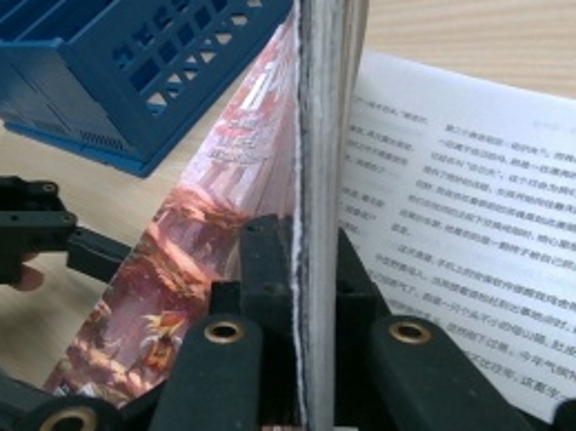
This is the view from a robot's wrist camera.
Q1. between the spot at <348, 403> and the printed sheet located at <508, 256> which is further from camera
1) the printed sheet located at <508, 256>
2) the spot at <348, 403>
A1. 1

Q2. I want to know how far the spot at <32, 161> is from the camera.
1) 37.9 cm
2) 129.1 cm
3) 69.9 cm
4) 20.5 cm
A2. 1

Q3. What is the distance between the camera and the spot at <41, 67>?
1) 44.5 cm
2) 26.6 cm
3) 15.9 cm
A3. 2

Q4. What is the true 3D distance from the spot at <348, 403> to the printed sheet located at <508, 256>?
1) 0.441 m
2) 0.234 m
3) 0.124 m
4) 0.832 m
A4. 3

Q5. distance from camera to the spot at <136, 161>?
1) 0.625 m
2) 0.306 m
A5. 2

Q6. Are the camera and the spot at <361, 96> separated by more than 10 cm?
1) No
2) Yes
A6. 2

